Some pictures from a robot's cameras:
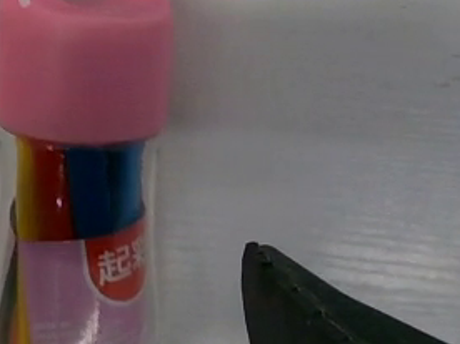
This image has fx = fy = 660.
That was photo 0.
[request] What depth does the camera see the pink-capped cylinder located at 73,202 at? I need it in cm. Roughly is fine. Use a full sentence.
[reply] The pink-capped cylinder located at 73,202 lies at roughly 15 centimeters from the camera.
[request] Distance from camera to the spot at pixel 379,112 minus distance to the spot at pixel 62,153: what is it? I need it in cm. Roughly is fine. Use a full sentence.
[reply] Seen from the camera, the spot at pixel 379,112 lies further off than the spot at pixel 62,153 by about 4 centimeters.
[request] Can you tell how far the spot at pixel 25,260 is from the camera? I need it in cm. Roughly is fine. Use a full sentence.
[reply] The spot at pixel 25,260 sits 16 centimeters from the camera.
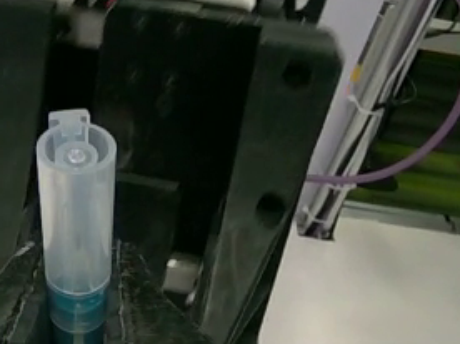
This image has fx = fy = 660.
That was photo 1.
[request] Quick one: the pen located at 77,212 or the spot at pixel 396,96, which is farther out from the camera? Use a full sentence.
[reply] Comparing the spot at pixel 396,96 with the pen located at 77,212, the object at greater depth is the spot at pixel 396,96.
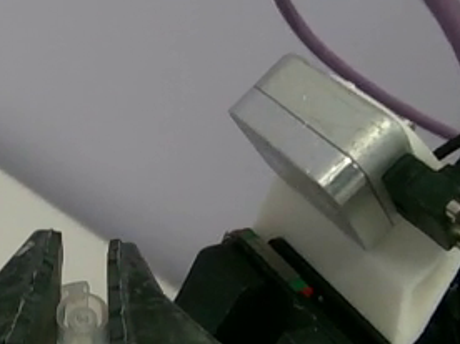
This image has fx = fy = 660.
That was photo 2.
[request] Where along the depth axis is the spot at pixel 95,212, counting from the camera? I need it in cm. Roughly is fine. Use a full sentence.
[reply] Looking through the camera, the spot at pixel 95,212 is about 85 centimeters away.
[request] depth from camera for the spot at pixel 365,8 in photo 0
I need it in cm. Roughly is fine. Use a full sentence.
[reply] From the lens, the spot at pixel 365,8 in photo 0 is about 18 centimeters away.
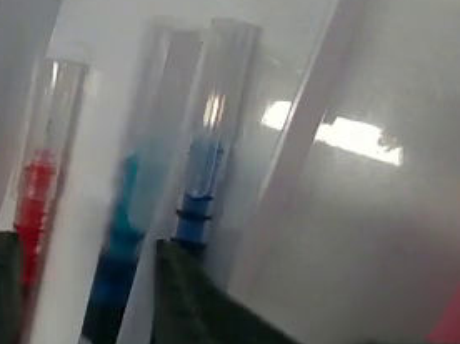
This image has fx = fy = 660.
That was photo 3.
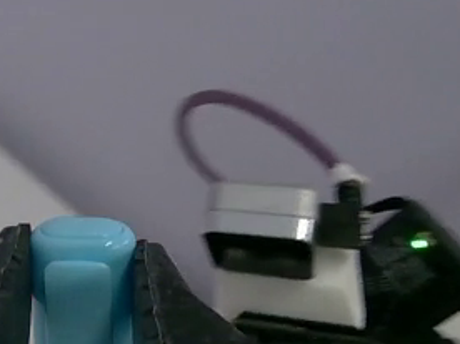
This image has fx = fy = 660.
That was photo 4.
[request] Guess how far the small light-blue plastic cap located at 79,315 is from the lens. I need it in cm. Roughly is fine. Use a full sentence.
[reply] In camera coordinates, the small light-blue plastic cap located at 79,315 has a depth of 13 centimeters.
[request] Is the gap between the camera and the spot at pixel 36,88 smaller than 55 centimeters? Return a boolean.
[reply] false
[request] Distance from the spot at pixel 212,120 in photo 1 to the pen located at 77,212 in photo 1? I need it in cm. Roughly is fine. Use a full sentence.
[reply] The pen located at 77,212 in photo 1 and the spot at pixel 212,120 in photo 1 are 8 centimeters apart.
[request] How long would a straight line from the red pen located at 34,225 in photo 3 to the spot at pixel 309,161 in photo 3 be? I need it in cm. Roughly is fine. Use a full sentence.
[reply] Between the red pen located at 34,225 in photo 3 and the spot at pixel 309,161 in photo 3, the distance is 8 centimeters.
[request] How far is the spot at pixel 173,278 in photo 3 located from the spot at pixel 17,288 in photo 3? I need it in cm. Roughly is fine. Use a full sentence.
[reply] The estimated distance from the spot at pixel 17,288 in photo 3 to the spot at pixel 173,278 in photo 3 is 5 centimeters.
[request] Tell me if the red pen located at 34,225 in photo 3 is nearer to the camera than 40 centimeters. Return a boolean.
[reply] true
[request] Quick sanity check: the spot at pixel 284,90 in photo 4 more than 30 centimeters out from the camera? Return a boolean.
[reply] true
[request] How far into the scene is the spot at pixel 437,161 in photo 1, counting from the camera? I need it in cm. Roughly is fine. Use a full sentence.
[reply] The spot at pixel 437,161 in photo 1 has a depth from the camera of 308 centimeters.
